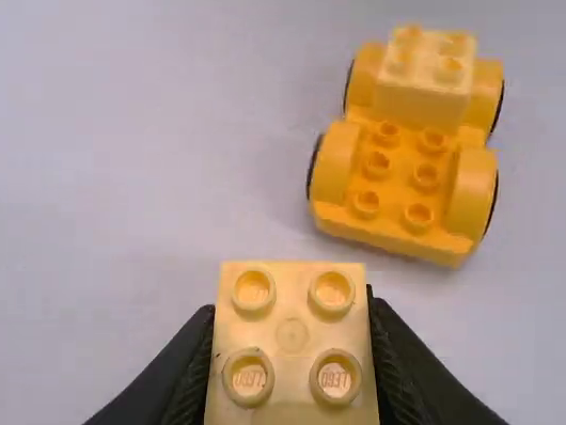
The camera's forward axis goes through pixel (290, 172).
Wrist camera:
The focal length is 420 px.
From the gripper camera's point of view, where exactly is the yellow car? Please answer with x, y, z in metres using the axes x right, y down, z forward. (0.039, -0.001, 0.144)
